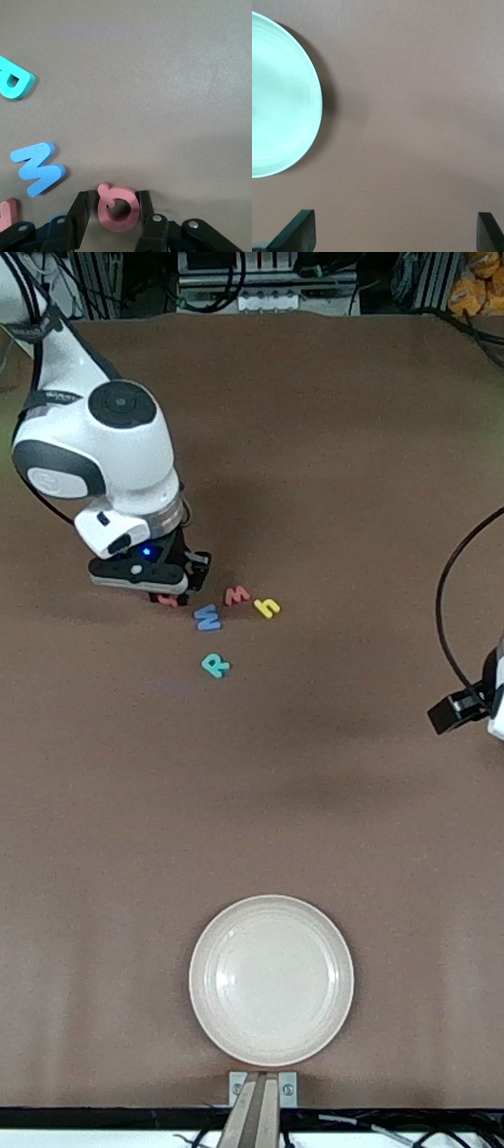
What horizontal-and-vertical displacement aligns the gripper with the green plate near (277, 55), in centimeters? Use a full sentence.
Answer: The in-plane displacement between the gripper axis and the green plate near (277, 55) amounts to 15.1 centimetres to the left and 12.6 centimetres up.
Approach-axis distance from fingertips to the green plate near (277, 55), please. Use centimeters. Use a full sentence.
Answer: Moving straight along its axis, the tool tip reaches the level of the green plate near (277, 55) after 16.9 centimetres.
